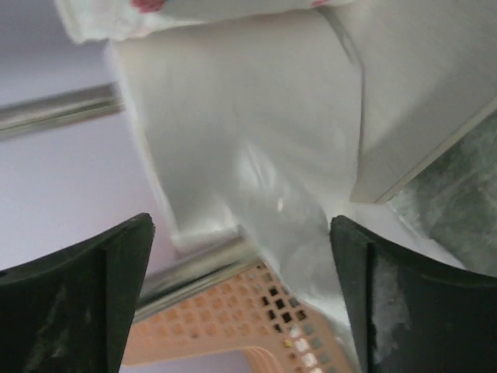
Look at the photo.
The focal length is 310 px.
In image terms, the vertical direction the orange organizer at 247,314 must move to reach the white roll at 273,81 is up.
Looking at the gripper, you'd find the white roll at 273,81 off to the right in this shot.
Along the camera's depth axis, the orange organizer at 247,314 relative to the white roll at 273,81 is farther.
